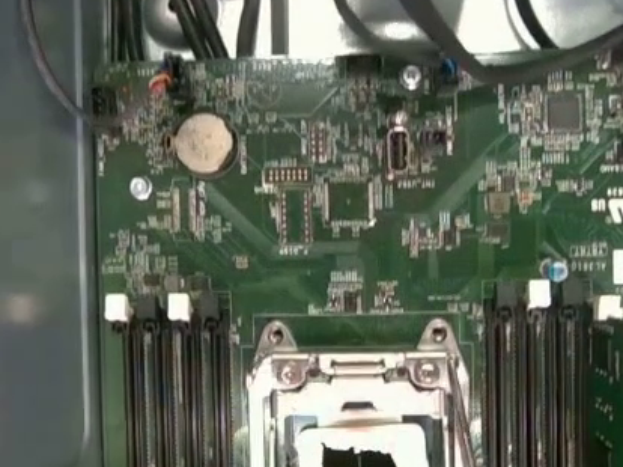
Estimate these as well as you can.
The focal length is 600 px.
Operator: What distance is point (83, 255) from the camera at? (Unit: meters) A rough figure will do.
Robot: approx. 0.21 metres
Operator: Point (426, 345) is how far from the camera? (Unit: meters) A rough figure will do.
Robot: approx. 0.21 metres
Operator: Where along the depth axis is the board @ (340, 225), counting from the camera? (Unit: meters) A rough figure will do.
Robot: approx. 0.21 metres
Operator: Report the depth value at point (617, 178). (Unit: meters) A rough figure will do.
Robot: approx. 0.20 metres
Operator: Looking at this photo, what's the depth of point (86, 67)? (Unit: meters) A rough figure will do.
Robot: approx. 0.21 metres
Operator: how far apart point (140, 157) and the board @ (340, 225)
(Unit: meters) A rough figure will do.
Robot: approx. 0.07 metres
